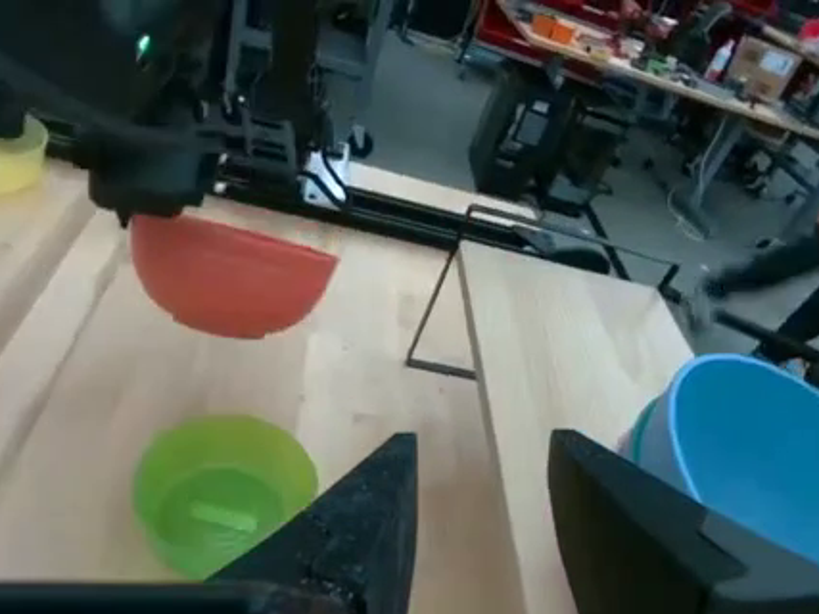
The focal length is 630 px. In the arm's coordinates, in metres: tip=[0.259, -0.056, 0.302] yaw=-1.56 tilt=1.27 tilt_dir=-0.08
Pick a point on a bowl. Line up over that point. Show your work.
Bowl: pixel (231, 273)
Where the gripper would land: below the image
Offset right in the image ≈ -0.087 m
Offset up in the image ≈ 0.260 m
Image right, in the arm's axes = (cos(yaw), sin(yaw)) = (cos(-1.56), sin(-1.56)) = (0.011, -1.000)
Image up, in the arm's axes = (-sin(yaw), cos(yaw)) = (1.000, 0.011)
Move = offset right × image right + offset up × image up = -0.087 × (0.011, -1.000) + 0.260 × (1.000, 0.011) = (0.259, 0.090) m
Goal = tip + move = (0.259, -0.056) + (0.259, 0.090) = (0.518, 0.034) m
Length of the move = √(0.259² + 0.090²) = 0.274 m
Lined up to begin with (within 0.02 m)? 0.274 ≥ 0.02, so no
